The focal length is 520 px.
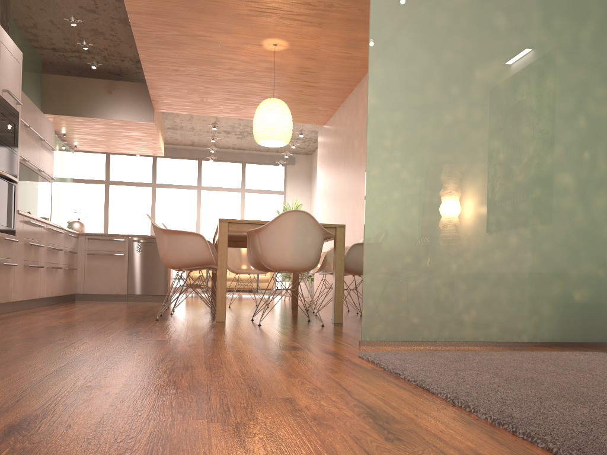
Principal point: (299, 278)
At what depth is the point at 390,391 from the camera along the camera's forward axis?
1647 millimetres

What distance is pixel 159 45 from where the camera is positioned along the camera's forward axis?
5.55 meters

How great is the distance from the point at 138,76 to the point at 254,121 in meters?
3.61

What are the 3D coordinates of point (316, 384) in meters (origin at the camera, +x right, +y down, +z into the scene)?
(0.05, 0.35, 1.73)

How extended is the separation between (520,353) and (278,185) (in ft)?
34.4

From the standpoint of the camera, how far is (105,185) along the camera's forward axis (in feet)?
38.7

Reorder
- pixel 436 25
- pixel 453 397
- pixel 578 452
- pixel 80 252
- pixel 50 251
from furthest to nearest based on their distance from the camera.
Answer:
1. pixel 80 252
2. pixel 50 251
3. pixel 436 25
4. pixel 453 397
5. pixel 578 452

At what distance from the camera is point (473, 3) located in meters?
2.92

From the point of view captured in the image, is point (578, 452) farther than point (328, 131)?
No

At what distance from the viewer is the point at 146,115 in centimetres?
772

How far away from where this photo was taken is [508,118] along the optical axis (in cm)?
296

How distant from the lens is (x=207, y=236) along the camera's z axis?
12228mm

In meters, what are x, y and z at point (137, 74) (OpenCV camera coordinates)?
(-2.45, -3.09, 7.91)

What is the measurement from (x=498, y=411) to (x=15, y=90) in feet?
15.4

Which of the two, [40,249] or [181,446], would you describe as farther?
[40,249]

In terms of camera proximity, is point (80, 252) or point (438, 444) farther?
point (80, 252)

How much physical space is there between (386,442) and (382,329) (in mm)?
1726

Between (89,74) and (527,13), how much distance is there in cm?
692

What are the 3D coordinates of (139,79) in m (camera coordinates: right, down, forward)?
(-2.48, -3.08, 8.12)

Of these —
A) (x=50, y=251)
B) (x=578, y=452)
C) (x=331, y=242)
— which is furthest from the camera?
(x=331, y=242)

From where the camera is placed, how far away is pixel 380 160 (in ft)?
9.26

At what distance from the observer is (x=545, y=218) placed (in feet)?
9.87

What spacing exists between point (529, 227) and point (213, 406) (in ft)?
7.57
